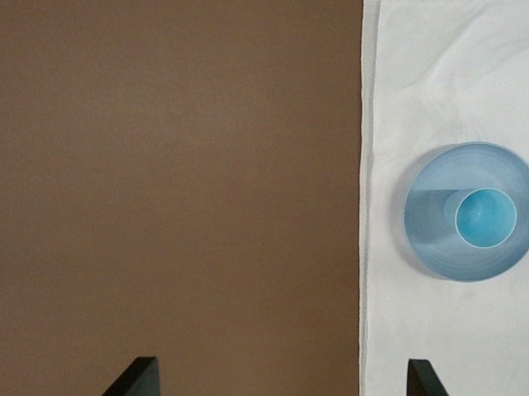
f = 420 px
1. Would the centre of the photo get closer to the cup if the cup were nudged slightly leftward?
yes
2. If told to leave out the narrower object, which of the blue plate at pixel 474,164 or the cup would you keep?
the blue plate
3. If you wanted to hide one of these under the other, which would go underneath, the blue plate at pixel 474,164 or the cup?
the cup
